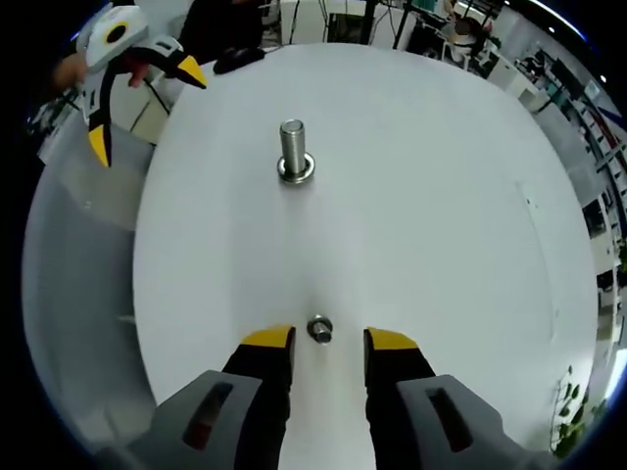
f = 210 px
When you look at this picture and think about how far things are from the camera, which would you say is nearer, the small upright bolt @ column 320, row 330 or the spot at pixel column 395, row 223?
Going with the small upright bolt @ column 320, row 330.
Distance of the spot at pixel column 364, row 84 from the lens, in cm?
27.0 cm, roughly.
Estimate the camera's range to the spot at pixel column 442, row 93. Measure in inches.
It's about 11.5 in away.
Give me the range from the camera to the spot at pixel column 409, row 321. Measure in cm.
Roughly 16.5 cm from the viewpoint.
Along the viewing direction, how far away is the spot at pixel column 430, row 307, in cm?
Roughly 16.9 cm from the viewpoint.
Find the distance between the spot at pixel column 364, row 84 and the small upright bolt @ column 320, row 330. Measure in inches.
approx 14.1 in
